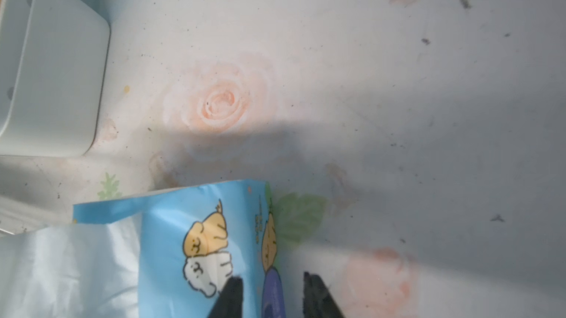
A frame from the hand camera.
To be in line with the white tissue sheet at (57,276), the fingertips should slide 8 centimetres to the left.
The distance between the lens and the white tissue sheet at (57,276) is 10 centimetres.
